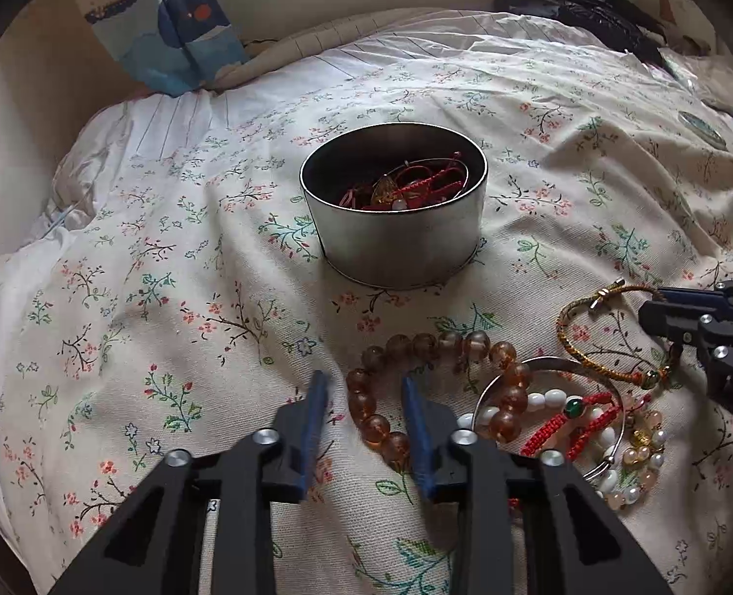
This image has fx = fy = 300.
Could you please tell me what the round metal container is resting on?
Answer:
A light-coloured cloth.
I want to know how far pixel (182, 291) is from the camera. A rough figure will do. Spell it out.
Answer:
one hundred eighty-five millimetres
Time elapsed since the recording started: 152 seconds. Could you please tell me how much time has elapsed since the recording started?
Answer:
152 seconds have elapsed since the recording started.
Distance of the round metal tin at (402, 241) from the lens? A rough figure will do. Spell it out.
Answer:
one hundred twenty-nine millimetres
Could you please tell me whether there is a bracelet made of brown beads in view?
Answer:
Yes, there is a bracelet of shiny brown beads in view.
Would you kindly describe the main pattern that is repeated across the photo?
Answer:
It is a pattern of small sprigs with leaves and flowers, in colours such as red, green and blue.
